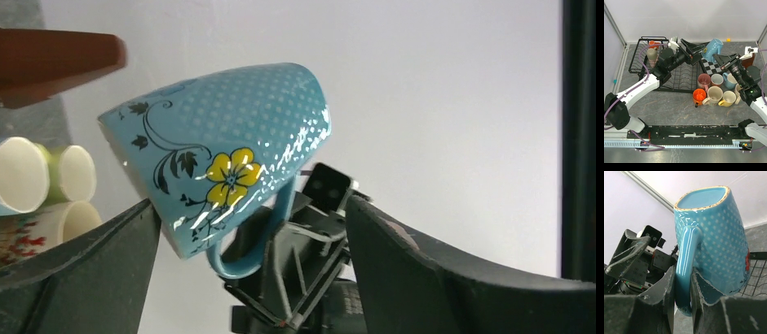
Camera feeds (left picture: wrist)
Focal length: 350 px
<question>Determine how far the end effector tips are from the blue mug seen at x=230, y=143. Answer in m.</question>
<answer>roughly 0.027 metres</answer>
